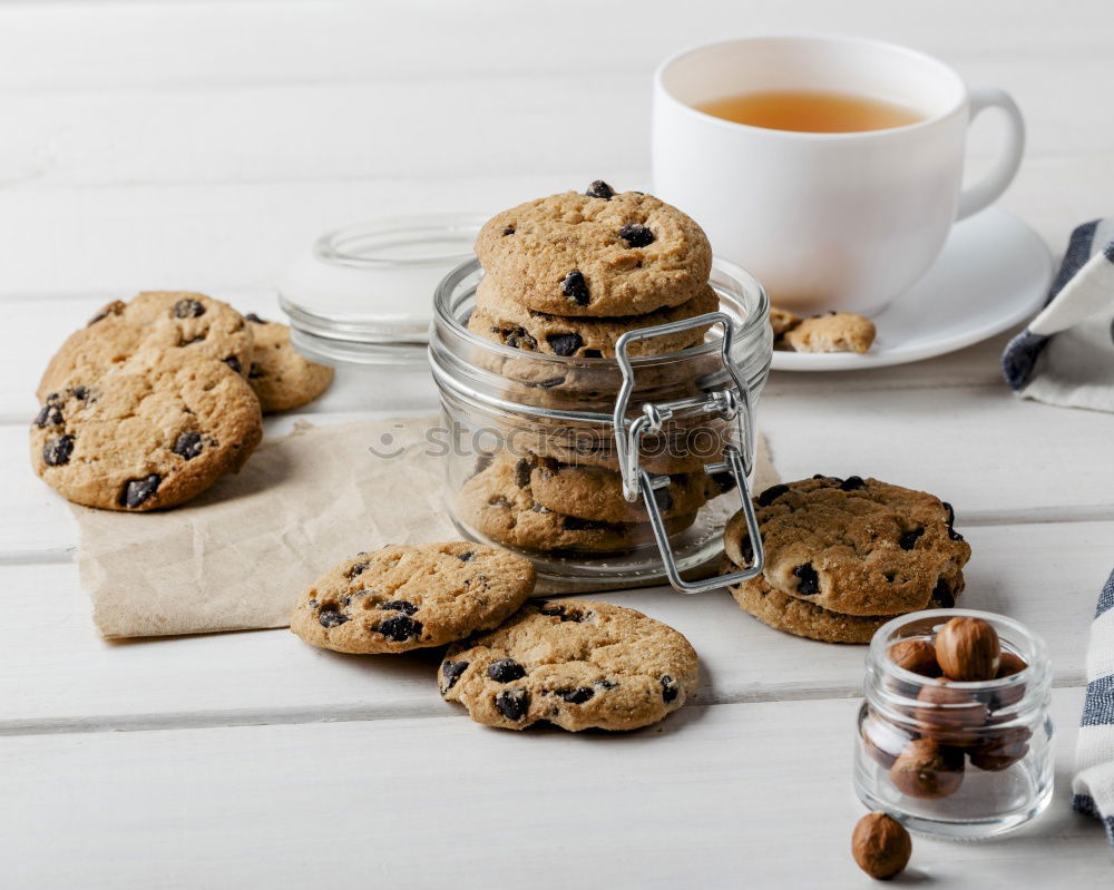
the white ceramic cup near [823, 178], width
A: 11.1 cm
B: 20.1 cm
A
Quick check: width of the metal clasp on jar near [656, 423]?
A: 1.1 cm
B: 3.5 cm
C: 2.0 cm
B
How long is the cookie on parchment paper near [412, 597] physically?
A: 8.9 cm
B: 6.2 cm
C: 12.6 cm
B
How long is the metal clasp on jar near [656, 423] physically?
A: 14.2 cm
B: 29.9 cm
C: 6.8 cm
C
